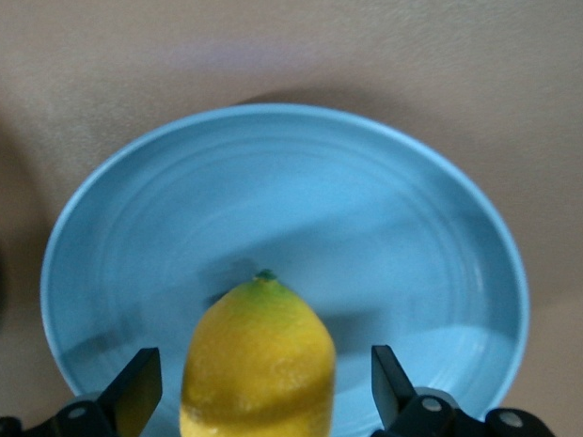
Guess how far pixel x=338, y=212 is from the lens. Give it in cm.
14.9cm
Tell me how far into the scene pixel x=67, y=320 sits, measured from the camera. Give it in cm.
16.0cm
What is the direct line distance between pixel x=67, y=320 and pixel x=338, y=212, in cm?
12.9cm
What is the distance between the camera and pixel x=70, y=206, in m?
0.134m
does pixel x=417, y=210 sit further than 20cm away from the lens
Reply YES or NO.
NO
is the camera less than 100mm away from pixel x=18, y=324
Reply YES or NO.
NO
